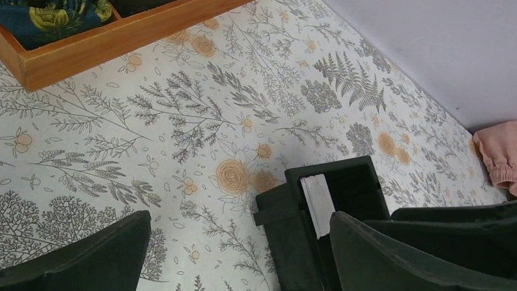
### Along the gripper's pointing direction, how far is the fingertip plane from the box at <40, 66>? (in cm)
About 14.1 cm.

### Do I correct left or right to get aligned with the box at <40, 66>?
Left.

